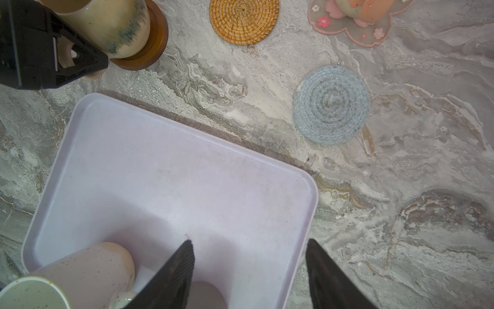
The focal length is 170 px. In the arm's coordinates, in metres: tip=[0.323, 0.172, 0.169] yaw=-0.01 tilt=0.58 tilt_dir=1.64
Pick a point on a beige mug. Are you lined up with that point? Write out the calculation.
Beige mug: at (112, 23)
Spot straight below the gripper: (253, 203)
Gap right in the image ≈ -0.161 m
Gap up in the image ≈ 0.198 m
Image right, in the arm's axes = (cos(yaw), sin(yaw)) = (cos(-0.01), sin(-0.01)) = (1.000, -0.010)
Image up, in the arm's axes = (-sin(yaw), cos(yaw)) = (0.010, 1.000)
Move = gap right × image right + gap up × image up = -0.161 × (1.000, -0.010) + 0.198 × (0.010, 1.000) = (-0.159, 0.200) m
Target = tip + move = (0.323, 0.172) + (-0.159, 0.200) = (0.164, 0.372) m
Distance to move = √((-0.159)² + 0.200²) = 0.256 m
Lined up (within 0.02 m)? 0.256 ≥ 0.02, so no
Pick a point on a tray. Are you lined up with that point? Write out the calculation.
Tray: at (150, 185)
Spot straight below the gripper: (253, 203)
Gap right in the image ≈ -0.155 m
Gap up in the image ≈ 0.022 m
Image right, in the arm's axes = (cos(yaw), sin(yaw)) = (cos(-0.01), sin(-0.01)) = (1.000, -0.010)
Image up, in the arm's axes = (-sin(yaw), cos(yaw)) = (0.010, 1.000)
Move = gap right × image right + gap up × image up = -0.155 × (1.000, -0.010) + 0.022 × (0.010, 1.000) = (-0.155, 0.024) m
Target = tip + move = (0.323, 0.172) + (-0.155, 0.024) = (0.168, 0.196) m
Distance to move = √((-0.155)² + 0.024²) = 0.157 m
Lined up (within 0.02 m)? 0.157 ≥ 0.02, so no
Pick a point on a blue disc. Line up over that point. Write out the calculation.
Blue disc: at (332, 100)
Spot straight below the gripper: (253, 203)
Gap right in the image ≈ 0.112 m
Gap up in the image ≈ 0.135 m
Image right, in the arm's axes = (cos(yaw), sin(yaw)) = (cos(-0.01), sin(-0.01)) = (1.000, -0.010)
Image up, in the arm's axes = (-sin(yaw), cos(yaw)) = (0.010, 1.000)
Move = gap right × image right + gap up × image up = 0.112 × (1.000, -0.010) + 0.135 × (0.010, 1.000) = (0.113, 0.134) m
Target = tip + move = (0.323, 0.172) + (0.113, 0.134) = (0.436, 0.306) m
Distance to move = √(0.113² + 0.134²) = 0.175 m
Already lined up (within 0.02 m)? 0.175 ≥ 0.02, so no
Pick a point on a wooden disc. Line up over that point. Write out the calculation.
Wooden disc: at (136, 62)
Spot straight below the gripper: (253, 203)
Gap right in the image ≈ -0.180 m
Gap up in the image ≈ 0.196 m
Image right, in the arm's axes = (cos(yaw), sin(yaw)) = (cos(-0.01), sin(-0.01)) = (1.000, -0.010)
Image up, in the arm's axes = (-sin(yaw), cos(yaw)) = (0.010, 1.000)
Move = gap right × image right + gap up × image up = -0.180 × (1.000, -0.010) + 0.196 × (0.010, 1.000) = (-0.178, 0.198) m
Target = tip + move = (0.323, 0.172) + (-0.178, 0.198) = (0.145, 0.370) m
Distance to move = √((-0.178)² + 0.198²) = 0.266 m
Already lined up (within 0.02 m)? 0.266 ≥ 0.02, so no
